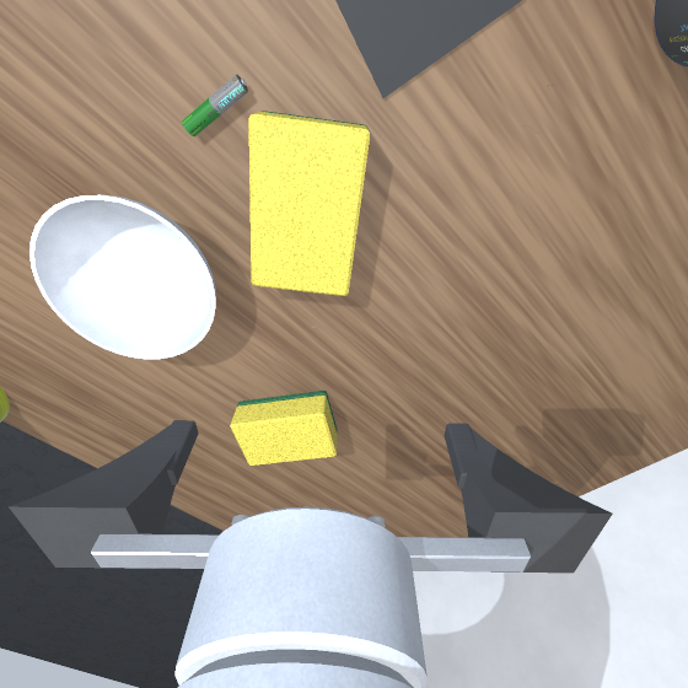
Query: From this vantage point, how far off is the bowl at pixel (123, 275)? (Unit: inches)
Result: It's about 11.8 in away.
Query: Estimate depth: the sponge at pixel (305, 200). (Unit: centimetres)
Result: 24.0 cm.
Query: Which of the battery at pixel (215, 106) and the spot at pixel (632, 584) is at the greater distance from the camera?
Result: The spot at pixel (632, 584) is the farther one.
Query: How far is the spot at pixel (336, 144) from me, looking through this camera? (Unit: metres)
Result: The spot at pixel (336, 144) sits about 0.223 m away.
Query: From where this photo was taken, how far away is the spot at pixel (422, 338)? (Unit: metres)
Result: About 0.330 m from the camera.
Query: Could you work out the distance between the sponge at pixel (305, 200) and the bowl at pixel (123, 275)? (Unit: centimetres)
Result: Approximately 16.0 cm.
